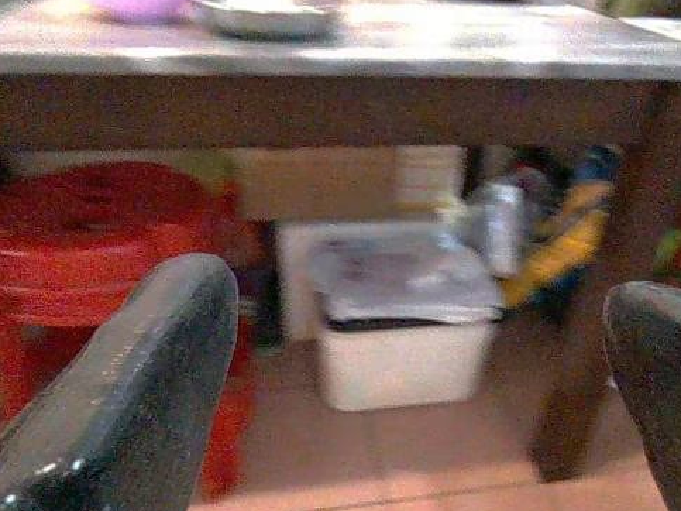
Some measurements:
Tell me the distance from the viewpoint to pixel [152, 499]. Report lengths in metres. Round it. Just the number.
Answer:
0.07
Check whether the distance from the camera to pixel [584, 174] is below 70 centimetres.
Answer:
no
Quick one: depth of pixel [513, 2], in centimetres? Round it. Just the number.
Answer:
88
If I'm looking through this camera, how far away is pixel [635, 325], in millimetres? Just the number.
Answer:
89
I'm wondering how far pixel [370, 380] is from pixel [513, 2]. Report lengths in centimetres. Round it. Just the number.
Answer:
68
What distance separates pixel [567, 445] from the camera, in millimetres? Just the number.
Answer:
917
